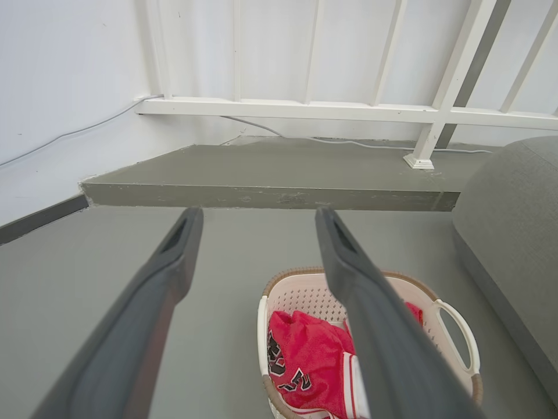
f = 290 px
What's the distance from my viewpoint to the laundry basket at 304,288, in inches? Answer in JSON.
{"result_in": 19.3}
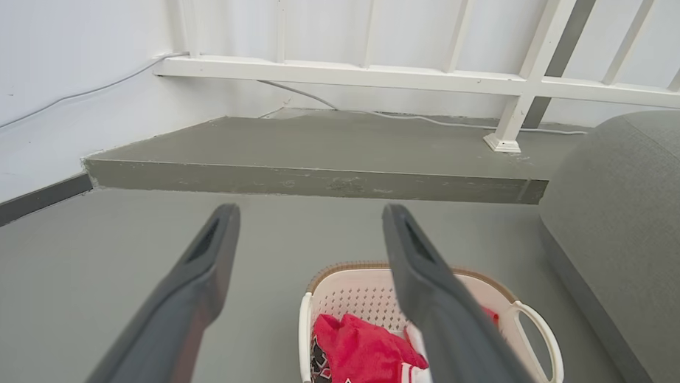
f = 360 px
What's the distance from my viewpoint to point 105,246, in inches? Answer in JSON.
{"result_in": 24.9}
